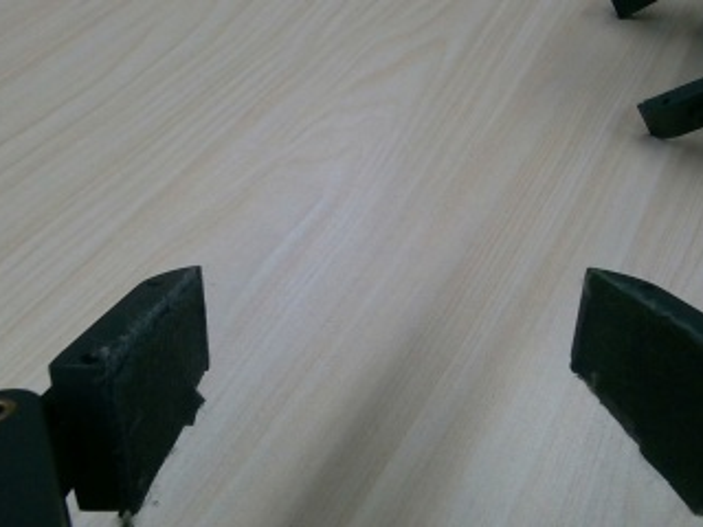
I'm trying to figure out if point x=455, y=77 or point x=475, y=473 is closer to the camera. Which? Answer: Point x=475, y=473.
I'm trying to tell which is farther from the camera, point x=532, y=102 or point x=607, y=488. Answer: Point x=532, y=102.
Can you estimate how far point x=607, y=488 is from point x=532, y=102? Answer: 0.182 metres.
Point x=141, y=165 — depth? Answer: 0.217 metres.
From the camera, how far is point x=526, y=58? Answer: 0.263 metres.
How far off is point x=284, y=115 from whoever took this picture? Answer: 0.235 metres.
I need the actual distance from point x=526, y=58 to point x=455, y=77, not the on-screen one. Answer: 0.045 metres.
